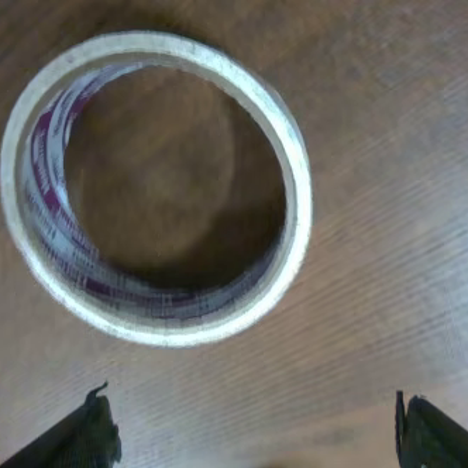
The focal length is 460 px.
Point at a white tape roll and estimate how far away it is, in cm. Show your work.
Location: (152, 316)
Edges: (155, 33), (155, 344)
Size in pixels = 344 - 33 = 311 px
True size ~ 9.3 cm
Distance = focal length * true size / size in pixels = 460 * 9.3 / 311 = 13.8 cm
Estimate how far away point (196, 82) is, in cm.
14.1
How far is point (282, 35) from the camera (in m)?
0.13
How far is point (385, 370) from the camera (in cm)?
17.3
